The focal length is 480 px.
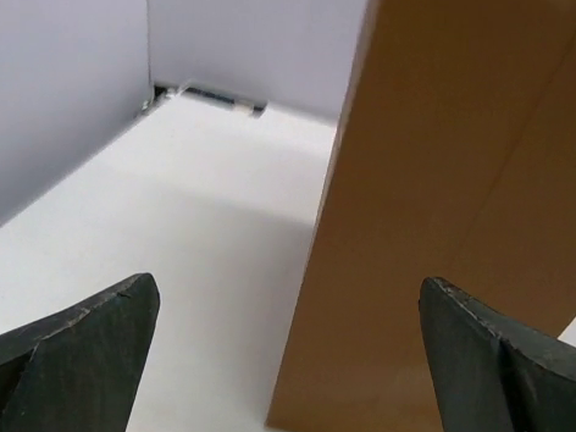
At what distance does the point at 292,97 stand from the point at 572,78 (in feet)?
1.70

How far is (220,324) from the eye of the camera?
35.9cm

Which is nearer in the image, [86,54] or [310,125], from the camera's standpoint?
[86,54]

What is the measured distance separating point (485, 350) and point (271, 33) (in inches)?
22.52

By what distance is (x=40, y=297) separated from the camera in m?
0.35

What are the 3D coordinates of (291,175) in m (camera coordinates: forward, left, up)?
(0.547, -0.004, 0.046)

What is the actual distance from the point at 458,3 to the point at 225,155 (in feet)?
1.43

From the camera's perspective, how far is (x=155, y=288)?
155 mm

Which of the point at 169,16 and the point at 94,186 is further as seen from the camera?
the point at 169,16

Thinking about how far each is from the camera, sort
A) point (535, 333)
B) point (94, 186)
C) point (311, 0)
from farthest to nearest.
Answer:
point (311, 0) > point (94, 186) > point (535, 333)

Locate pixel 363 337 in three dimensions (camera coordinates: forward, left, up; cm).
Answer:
(22.5, -3.6, -5.8)

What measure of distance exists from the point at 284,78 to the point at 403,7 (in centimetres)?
50.5

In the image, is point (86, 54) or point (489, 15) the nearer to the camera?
point (489, 15)

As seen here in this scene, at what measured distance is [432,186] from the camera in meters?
0.17

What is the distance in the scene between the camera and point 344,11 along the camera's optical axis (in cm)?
56.7

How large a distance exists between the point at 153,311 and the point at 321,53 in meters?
0.51

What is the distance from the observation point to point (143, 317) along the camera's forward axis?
141 millimetres

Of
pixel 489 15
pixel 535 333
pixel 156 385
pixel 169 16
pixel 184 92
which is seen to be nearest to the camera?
pixel 535 333

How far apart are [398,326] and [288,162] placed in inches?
14.76

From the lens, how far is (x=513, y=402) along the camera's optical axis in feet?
0.27

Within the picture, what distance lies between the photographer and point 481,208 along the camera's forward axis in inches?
6.81

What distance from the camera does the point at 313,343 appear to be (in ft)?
0.78

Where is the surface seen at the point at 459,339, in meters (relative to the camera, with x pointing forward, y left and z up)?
(0.110, -0.040, -0.029)
